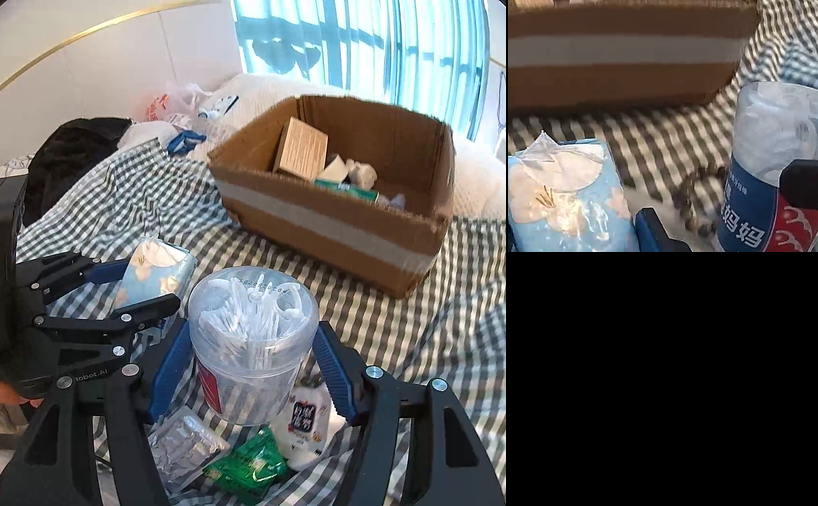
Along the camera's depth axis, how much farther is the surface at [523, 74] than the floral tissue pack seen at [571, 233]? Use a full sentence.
Along the depth axis, the surface at [523, 74] lies beyond the floral tissue pack seen at [571, 233] by 12.1 cm.
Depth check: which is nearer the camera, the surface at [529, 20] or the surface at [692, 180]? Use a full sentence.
The nearer to the camera, of the surface at [529, 20] and the surface at [692, 180], is the surface at [529, 20].
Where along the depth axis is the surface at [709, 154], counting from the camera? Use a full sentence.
The camera sees the surface at [709, 154] at a depth of 30.4 cm.
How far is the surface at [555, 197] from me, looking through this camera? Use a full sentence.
Judging by eye, the surface at [555, 197] is 9.9 cm from the camera.
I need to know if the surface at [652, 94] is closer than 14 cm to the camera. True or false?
false
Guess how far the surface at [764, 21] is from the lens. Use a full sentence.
The surface at [764, 21] is at a depth of 45.5 cm.
